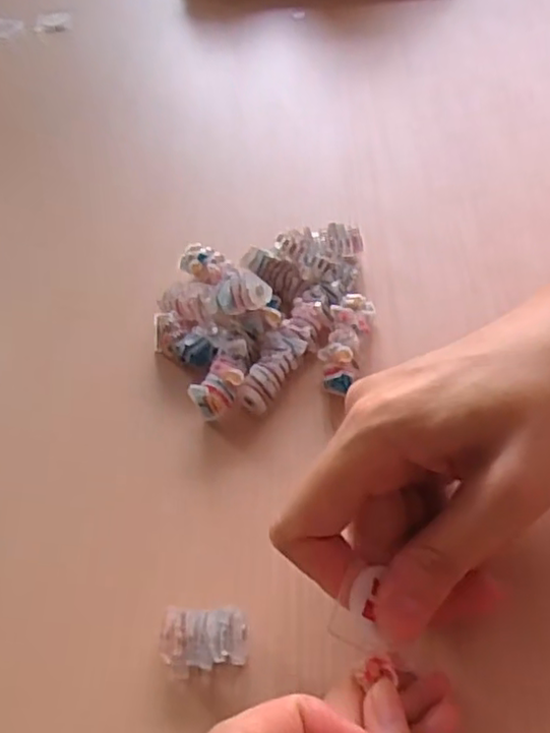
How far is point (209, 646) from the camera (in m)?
0.21
